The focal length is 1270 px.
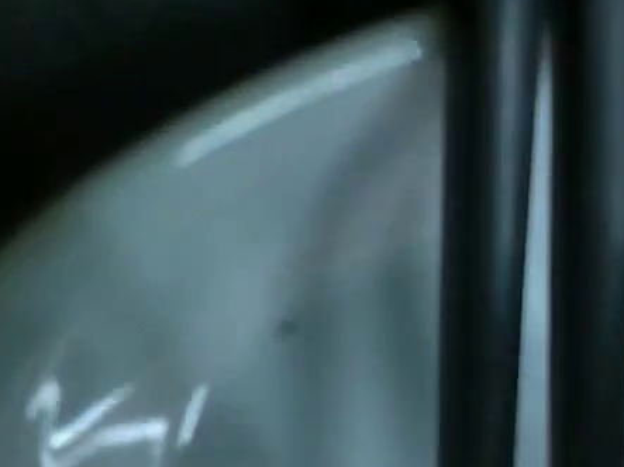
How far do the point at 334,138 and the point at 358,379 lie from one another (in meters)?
0.03

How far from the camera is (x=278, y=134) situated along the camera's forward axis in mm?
142

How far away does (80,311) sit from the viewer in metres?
0.14

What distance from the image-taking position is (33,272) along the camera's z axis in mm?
138

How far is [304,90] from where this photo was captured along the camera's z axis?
14.1 centimetres

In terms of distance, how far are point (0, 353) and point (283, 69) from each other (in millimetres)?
44

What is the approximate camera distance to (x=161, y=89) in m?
0.14

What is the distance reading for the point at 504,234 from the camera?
12.6cm

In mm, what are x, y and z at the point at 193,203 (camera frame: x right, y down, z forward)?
(-13, -3, 142)

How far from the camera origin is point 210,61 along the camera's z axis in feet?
0.46

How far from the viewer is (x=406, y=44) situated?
5.56 inches

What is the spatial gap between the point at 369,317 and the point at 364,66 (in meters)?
0.03

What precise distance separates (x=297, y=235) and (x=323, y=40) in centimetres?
2.2

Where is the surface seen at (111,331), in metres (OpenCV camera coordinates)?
(-0.022, 0.011, 0.143)

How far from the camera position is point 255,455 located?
15.1 centimetres

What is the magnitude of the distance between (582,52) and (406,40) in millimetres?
20

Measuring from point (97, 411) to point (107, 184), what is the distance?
27 mm

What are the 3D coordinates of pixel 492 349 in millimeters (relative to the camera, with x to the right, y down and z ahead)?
(17, 11, 128)
